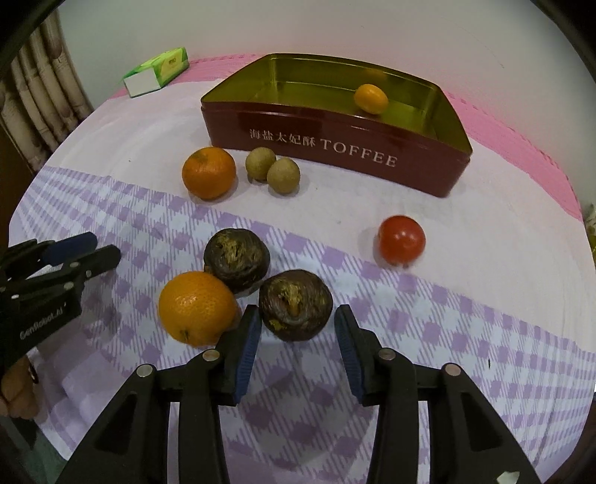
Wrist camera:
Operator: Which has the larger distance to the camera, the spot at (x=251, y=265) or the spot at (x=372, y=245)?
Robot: The spot at (x=372, y=245).
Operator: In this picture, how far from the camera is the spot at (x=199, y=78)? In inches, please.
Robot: Somewhere near 12.1 inches.
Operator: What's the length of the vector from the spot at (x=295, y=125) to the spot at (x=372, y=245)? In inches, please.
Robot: I get 4.0 inches.
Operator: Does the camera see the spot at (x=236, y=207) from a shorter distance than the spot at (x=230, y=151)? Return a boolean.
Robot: True
